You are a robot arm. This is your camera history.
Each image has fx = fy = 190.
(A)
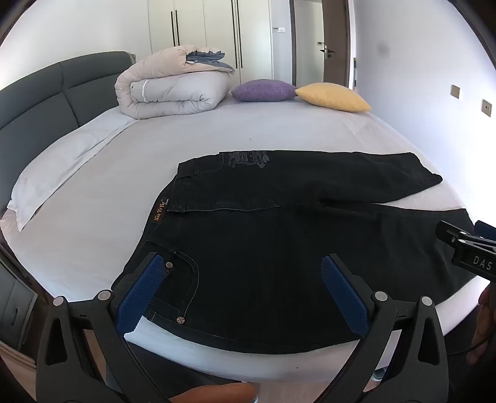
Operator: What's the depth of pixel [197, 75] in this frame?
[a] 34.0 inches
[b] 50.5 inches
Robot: [a]
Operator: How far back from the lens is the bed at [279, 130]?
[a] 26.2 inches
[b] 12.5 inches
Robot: [a]
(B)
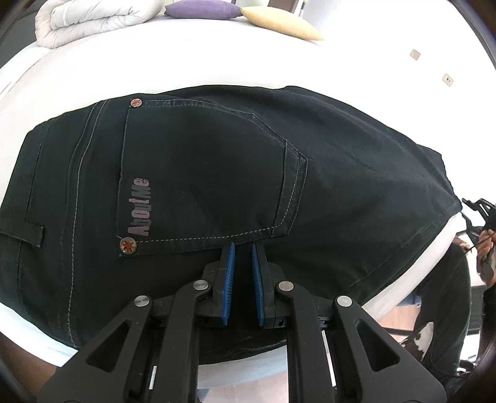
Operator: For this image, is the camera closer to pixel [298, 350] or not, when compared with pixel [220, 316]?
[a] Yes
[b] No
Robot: [a]
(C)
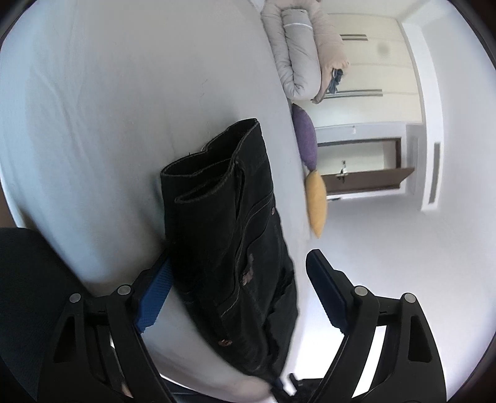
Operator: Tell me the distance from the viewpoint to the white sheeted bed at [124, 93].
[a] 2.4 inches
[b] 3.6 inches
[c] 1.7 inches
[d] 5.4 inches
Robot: [b]
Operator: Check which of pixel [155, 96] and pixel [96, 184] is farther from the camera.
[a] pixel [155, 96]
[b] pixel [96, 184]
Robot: [a]
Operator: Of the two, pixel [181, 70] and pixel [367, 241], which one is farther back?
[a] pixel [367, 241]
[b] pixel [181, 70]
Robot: [a]
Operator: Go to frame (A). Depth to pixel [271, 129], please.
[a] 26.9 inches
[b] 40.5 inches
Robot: [a]
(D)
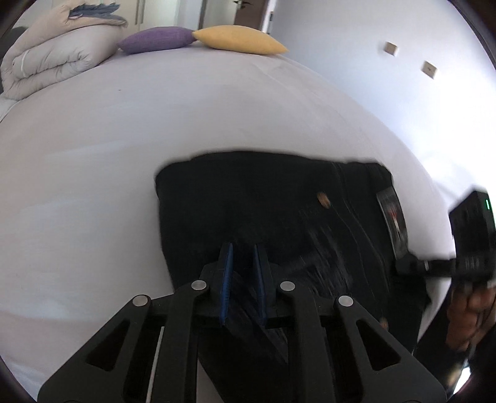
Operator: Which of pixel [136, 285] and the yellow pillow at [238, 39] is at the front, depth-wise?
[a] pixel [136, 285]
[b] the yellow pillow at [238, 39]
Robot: [a]
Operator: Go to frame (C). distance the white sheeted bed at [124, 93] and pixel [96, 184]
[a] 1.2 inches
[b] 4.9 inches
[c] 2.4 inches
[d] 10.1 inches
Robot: [c]
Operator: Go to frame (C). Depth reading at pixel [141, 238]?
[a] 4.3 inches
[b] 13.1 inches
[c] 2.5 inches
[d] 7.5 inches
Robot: [a]
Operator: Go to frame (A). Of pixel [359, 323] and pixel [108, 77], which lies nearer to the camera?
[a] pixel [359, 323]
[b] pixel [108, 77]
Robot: [a]
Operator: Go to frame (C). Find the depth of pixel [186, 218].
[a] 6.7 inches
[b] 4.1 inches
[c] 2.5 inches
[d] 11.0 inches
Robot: [b]
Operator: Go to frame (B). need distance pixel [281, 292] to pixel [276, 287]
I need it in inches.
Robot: 0.2 inches.
